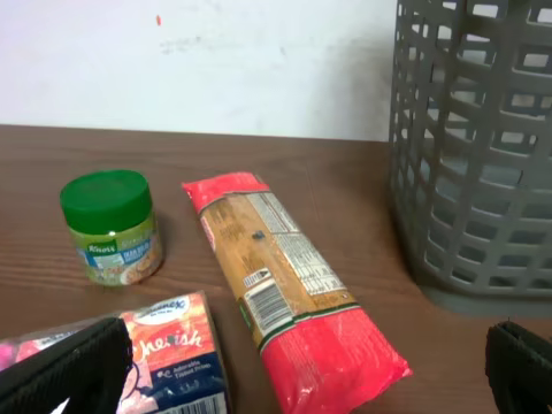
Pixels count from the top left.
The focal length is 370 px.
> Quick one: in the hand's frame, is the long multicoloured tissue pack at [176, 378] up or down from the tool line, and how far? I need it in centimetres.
For the arm to point straight at the long multicoloured tissue pack at [176, 378], its up/down shift in the gripper frame is 10.0 centimetres down.
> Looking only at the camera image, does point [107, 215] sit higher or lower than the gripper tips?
Point [107, 215] is higher in the camera image.
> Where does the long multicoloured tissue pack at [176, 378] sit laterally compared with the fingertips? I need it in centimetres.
Close to 7.1 centimetres to the left.
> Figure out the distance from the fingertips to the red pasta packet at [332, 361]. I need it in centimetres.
I'd put it at 15.9 centimetres.
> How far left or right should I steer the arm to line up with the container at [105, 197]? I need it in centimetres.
Should be 15.9 centimetres to the left.
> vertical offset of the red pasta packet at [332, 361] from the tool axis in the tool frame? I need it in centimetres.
The TCP, moving up or down in the gripper's own frame to center on the red pasta packet at [332, 361], needs to go 12.2 centimetres down.
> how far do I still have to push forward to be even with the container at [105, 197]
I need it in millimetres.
194 millimetres or so.
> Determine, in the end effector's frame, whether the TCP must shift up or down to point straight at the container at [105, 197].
In the tool frame, the vertical direction toward the container at [105, 197] is down.
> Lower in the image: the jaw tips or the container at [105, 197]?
In the image, the jaw tips appear lower than the container at [105, 197].
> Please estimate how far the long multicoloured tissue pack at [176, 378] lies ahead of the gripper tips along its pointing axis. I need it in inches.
The long multicoloured tissue pack at [176, 378] is 2.7 inches ahead.
